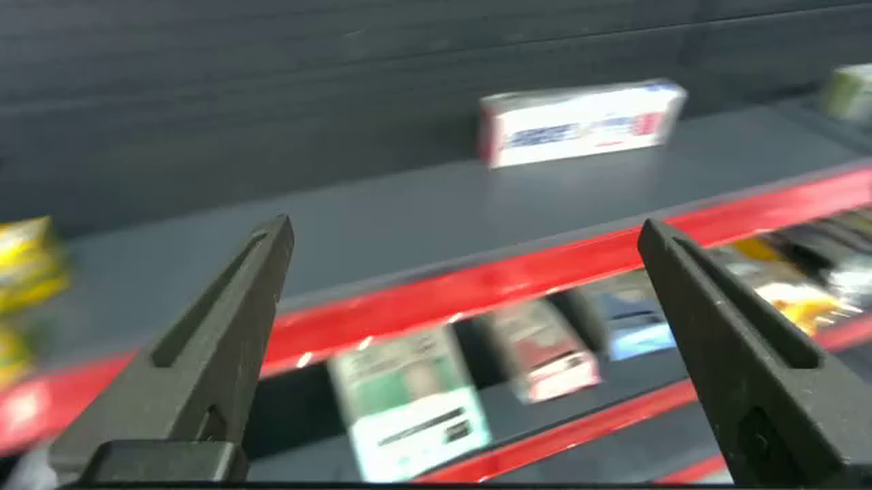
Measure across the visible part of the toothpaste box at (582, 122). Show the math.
True span: about 6.7 cm
Edges: (578, 88), (587, 155)
Apparent span = sqrt((587 - 578)^2 + (155 - 88)^2) = 68 px
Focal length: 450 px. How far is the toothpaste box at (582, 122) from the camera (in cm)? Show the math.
Depth = focal length * true span / apparent span = 450 * 6.7 / 68 = 44.3 cm
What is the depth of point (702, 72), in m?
0.649
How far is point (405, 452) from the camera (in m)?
0.618
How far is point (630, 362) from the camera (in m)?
0.763
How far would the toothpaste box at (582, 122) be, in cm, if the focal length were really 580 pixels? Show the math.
Depth = focal length * true span / apparent span = 580 * 6.7 / 68 = 57.1 cm
